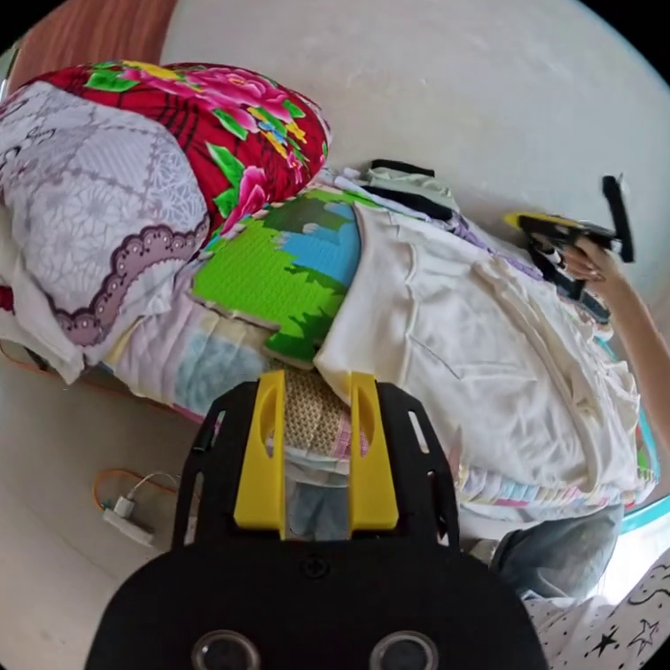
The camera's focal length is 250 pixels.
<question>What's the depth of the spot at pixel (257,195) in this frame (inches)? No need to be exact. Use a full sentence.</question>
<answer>In camera coordinates, the spot at pixel (257,195) has a depth of 13 in.</answer>
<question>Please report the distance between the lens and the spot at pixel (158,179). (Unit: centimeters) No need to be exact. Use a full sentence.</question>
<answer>From where the picture was taken, the spot at pixel (158,179) is about 17 cm away.</answer>
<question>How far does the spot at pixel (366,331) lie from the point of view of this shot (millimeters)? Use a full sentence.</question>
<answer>The estimated depth of the spot at pixel (366,331) from the camera is 280 mm.</answer>
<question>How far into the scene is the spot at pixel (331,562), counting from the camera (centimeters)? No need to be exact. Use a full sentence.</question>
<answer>The distance between the lens and the spot at pixel (331,562) is 4 cm.</answer>
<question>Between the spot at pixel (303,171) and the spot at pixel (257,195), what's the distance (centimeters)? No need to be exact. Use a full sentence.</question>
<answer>Taking depth into account, the spot at pixel (303,171) and the spot at pixel (257,195) are 24 cm apart.</answer>
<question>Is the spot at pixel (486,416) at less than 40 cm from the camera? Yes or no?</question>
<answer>yes</answer>
